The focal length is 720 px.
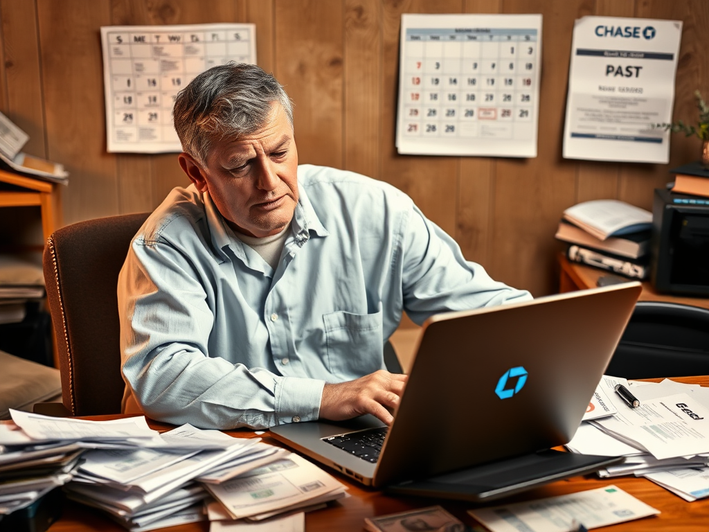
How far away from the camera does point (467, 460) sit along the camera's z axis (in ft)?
3.14

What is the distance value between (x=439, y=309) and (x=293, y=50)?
1.21 metres

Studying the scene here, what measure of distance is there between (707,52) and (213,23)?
1.61 metres

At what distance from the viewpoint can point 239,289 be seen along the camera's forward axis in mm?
1460

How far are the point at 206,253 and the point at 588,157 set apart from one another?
1518mm

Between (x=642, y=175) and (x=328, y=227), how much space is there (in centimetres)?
140

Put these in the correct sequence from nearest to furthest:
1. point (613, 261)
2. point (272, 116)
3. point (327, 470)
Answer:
1. point (327, 470)
2. point (272, 116)
3. point (613, 261)

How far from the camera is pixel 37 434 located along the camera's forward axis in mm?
926

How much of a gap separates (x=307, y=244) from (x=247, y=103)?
0.33 m

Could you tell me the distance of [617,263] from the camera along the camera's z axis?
2.25 meters

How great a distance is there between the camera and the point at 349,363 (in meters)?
1.56

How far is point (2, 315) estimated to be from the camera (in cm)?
227

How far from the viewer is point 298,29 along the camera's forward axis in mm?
2381

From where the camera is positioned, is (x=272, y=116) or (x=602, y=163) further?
(x=602, y=163)

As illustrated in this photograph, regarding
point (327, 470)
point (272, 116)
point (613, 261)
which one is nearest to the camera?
point (327, 470)

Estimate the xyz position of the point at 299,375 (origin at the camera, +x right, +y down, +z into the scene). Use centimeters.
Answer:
(-11, 23, 150)

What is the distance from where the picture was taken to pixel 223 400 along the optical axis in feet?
3.91

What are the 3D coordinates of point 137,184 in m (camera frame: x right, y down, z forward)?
(-0.74, -0.28, 2.46)

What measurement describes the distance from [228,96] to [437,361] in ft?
2.40

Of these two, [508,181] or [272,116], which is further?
[508,181]

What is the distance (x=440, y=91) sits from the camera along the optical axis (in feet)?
7.96

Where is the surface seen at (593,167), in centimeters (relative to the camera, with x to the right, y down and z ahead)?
(82, -34, 247)
